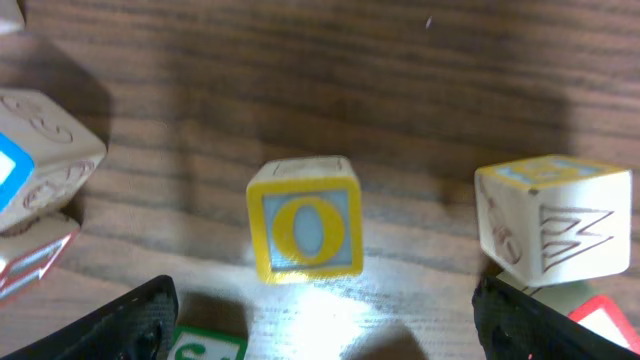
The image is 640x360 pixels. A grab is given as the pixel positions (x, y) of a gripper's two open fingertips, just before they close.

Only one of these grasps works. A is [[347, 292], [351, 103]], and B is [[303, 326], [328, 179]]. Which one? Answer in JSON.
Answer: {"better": "A", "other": "finger_hits_object"}

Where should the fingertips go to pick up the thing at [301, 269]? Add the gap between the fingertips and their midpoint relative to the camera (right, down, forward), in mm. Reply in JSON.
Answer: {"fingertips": [[231, 210], [387, 199]], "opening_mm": 53, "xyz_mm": [-5, 8, 110]}

